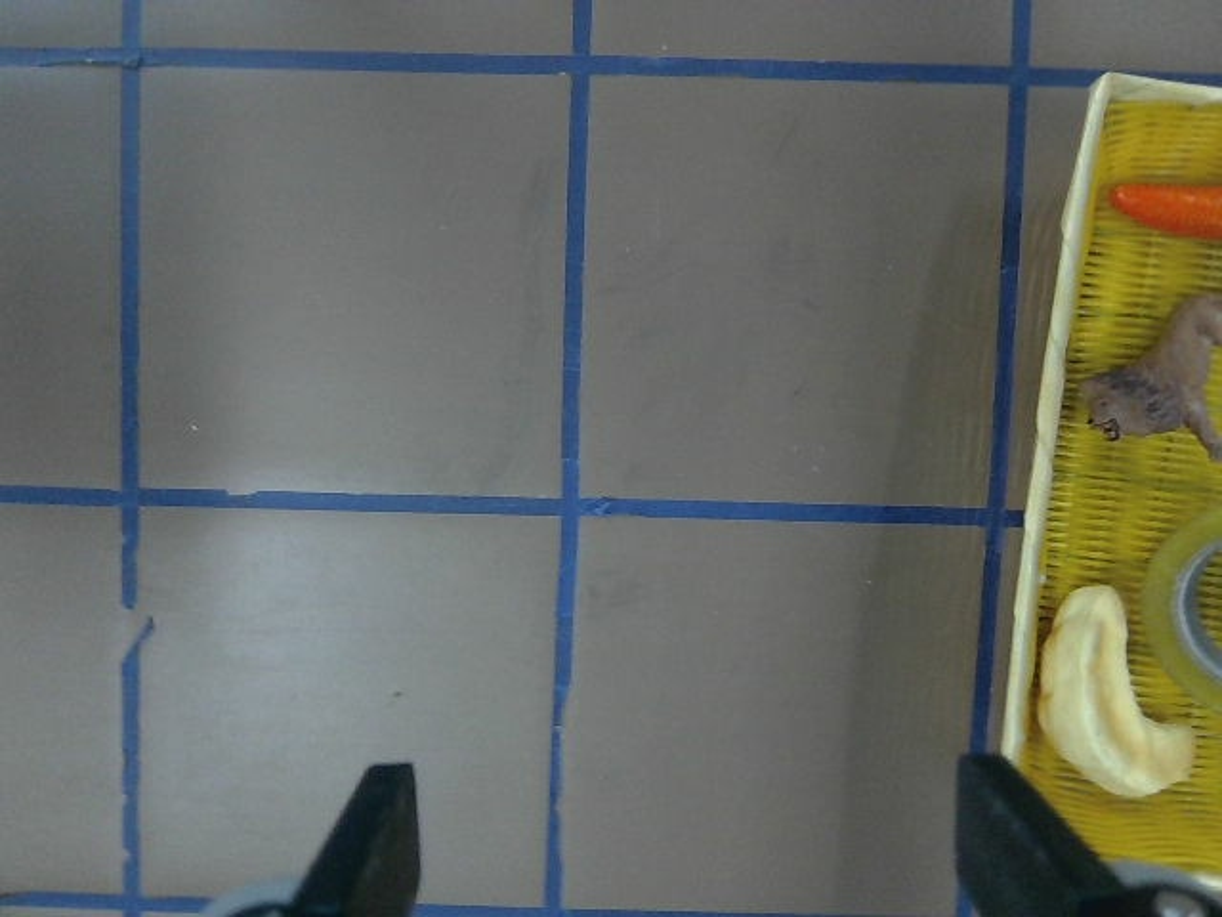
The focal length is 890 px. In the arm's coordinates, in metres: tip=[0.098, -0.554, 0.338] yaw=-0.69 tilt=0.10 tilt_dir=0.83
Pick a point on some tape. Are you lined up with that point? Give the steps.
Tape: at (1180, 640)
Spot straight below the gripper: (639, 564)
Error right in the image: about 0.282 m
Error up in the image: about -0.043 m
Image right, in the arm's axes = (cos(yaw), sin(yaw)) = (cos(-0.69), sin(-0.69)) = (0.771, -0.637)
Image up, in the arm's axes = (-sin(yaw), cos(yaw)) = (0.637, 0.771)
Move = error right * image right + error up * image up = 0.282 * (0.771, -0.637) + (-0.043) * (0.637, 0.771) = (0.190, -0.213) m
Target = tip + move = (0.098, -0.554) + (0.190, -0.213) = (0.288, -0.767) m
Distance to move = sqrt(0.190^2 + (-0.213)^2) = 0.285 m
Lined up (within 0.02 m)? 0.285 >= 0.02, so no
